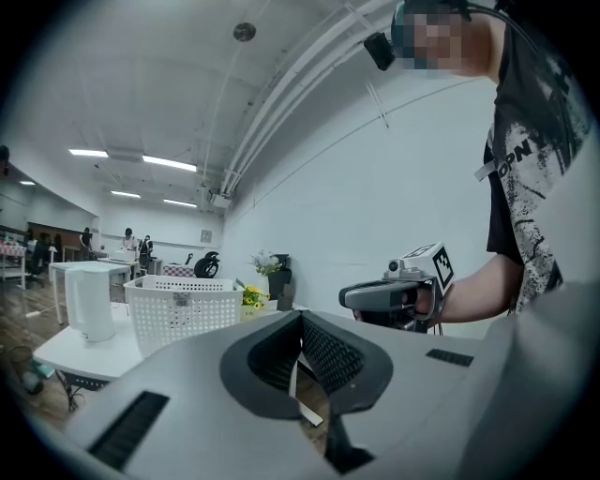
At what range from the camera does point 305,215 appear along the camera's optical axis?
1439 mm

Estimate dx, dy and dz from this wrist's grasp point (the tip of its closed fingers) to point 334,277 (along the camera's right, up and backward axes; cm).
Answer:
(27.1, -22.1, -96.6)

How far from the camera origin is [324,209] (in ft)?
4.014

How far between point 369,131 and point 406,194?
622mm

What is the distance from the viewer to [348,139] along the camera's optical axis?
104.9 cm

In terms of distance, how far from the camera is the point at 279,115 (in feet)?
4.648

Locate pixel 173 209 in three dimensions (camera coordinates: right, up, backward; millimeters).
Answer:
(-5138, 1345, -4668)

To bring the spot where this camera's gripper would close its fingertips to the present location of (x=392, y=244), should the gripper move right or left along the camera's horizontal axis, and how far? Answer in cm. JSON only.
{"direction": "right", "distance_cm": 54.9}

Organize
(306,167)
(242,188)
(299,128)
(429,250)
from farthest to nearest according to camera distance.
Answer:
1. (242,188)
2. (299,128)
3. (306,167)
4. (429,250)

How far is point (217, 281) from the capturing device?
1.892 feet

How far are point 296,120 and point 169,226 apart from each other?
19.838 ft

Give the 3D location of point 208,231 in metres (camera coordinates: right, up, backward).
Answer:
(-3.967, 0.485, -5.643)

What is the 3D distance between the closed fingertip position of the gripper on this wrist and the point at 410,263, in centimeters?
19.3

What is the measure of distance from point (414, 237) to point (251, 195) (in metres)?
3.081

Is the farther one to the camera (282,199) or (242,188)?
(242,188)

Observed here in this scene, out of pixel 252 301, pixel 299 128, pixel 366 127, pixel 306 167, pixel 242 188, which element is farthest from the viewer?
pixel 242 188

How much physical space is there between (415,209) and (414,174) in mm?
216

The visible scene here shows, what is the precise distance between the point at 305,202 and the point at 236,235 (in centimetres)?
288.3

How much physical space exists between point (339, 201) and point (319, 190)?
11.45 inches

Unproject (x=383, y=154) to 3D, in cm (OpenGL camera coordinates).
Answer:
(59.1, 61.1, -80.5)

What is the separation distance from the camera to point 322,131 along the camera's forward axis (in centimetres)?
133.1

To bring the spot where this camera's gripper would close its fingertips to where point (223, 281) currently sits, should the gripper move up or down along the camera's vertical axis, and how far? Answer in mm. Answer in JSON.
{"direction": "down", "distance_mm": 127}

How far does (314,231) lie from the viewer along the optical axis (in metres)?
1.305

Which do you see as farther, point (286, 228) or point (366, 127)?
point (286, 228)

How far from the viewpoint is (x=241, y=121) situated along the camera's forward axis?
7.215 ft

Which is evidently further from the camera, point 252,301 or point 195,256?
point 195,256

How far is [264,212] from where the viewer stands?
2.282m
